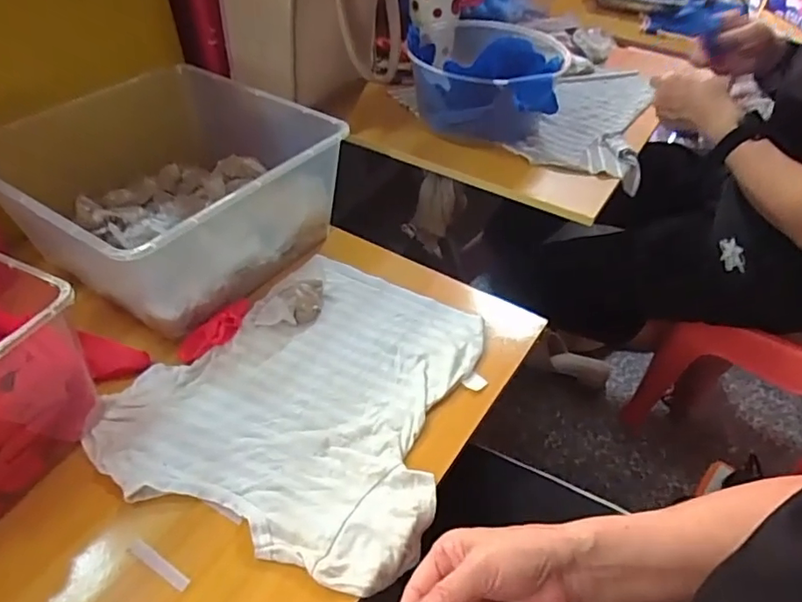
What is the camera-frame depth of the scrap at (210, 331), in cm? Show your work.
Edge pixels: (178, 357), (251, 305)
Real size across the line of sight ≈ 9.3 cm
Size in the image = √((251 − 178)² + (357 − 305)²) = 90 px
Focal length ≈ 550 px
Distance = focal length × real size ÷ size in the image = 550 × 9.3 ÷ 90 = 56.8 cm
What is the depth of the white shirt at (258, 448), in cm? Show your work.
Edge pixels: (102, 398), (427, 526)
Real size across the line of sight ≈ 34.2 cm
Size in the image = √((427 − 102)² + (526 − 398)²) = 349 px
Distance = focal length × real size ÷ size in the image = 550 × 34.2 ÷ 349 = 53.9 cm
